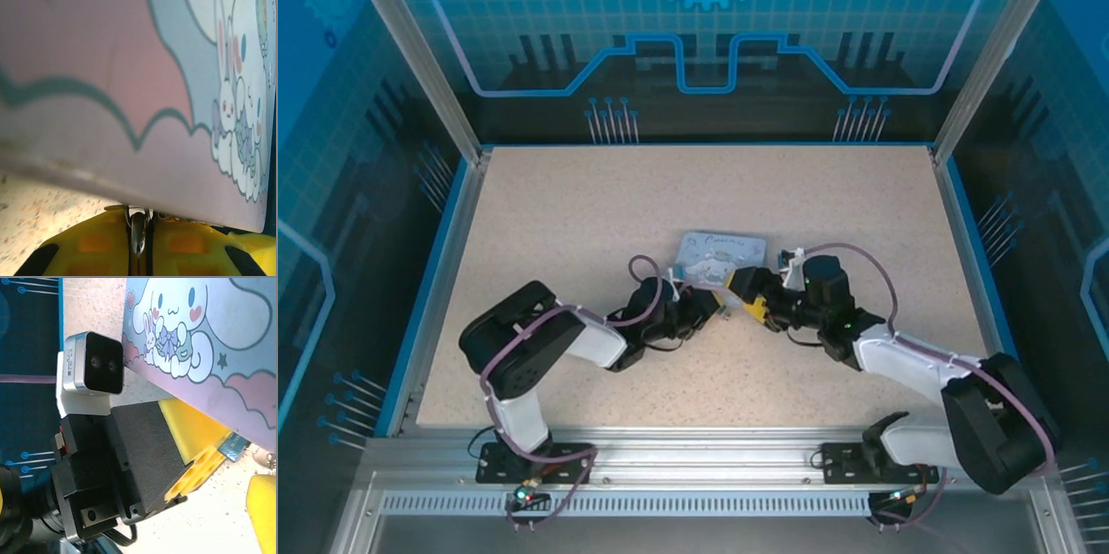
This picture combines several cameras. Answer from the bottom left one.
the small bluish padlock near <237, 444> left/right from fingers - Right by 5.9 cm.
